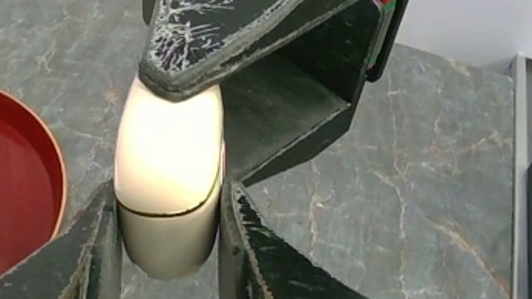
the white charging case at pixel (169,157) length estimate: 3.9 cm
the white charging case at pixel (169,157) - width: 2.2 cm
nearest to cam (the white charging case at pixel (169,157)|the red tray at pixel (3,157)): the white charging case
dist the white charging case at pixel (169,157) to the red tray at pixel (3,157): 39.8 cm
